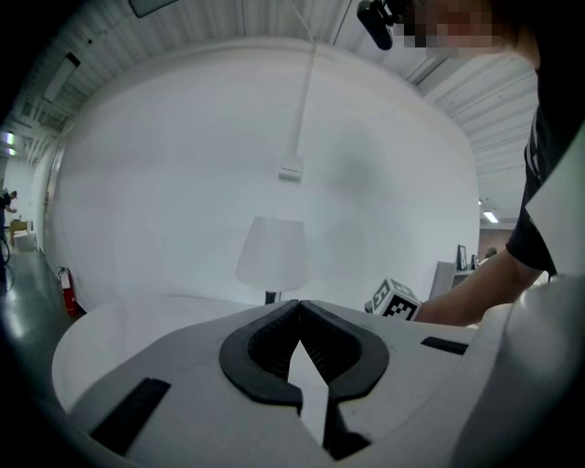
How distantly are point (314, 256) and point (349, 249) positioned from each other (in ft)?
0.515

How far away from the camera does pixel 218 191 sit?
49.8 cm

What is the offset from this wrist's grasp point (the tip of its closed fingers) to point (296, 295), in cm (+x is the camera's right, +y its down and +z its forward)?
(-0.4, 20.8, 43.8)

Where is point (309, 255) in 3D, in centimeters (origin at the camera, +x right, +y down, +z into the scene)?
(5.5, 9.1, 55.0)

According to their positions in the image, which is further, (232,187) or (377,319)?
(232,187)

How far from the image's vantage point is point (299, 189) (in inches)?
21.16

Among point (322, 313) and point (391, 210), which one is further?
point (391, 210)

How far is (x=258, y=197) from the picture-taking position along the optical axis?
1.703 ft

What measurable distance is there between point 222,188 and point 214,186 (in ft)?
0.123

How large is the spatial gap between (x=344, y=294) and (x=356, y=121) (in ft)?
2.813

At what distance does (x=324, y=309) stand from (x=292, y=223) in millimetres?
274

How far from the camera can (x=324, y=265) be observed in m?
0.559

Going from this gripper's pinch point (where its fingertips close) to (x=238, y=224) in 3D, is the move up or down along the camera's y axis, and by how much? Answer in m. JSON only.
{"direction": "up", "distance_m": 0.087}

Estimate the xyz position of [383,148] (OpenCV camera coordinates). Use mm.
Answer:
(455, -439, 583)

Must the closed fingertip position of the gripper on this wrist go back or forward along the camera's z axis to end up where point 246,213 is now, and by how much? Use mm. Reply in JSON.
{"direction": "forward", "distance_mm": 405}

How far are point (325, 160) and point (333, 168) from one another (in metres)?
0.047

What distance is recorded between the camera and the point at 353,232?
0.571 m

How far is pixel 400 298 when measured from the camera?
0.612 feet

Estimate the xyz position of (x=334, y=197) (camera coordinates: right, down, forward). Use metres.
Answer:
(0.160, -0.146, 0.556)

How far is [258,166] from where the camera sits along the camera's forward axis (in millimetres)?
514

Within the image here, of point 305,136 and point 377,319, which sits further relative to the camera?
point 305,136

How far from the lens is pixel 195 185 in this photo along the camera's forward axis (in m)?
0.484

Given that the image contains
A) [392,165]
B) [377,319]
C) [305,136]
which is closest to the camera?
[377,319]

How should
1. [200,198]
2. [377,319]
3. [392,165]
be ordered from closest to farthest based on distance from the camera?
[377,319], [200,198], [392,165]

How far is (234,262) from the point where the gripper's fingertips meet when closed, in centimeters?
47.9

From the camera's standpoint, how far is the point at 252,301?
0.526m

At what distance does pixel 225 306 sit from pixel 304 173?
62.3 cm
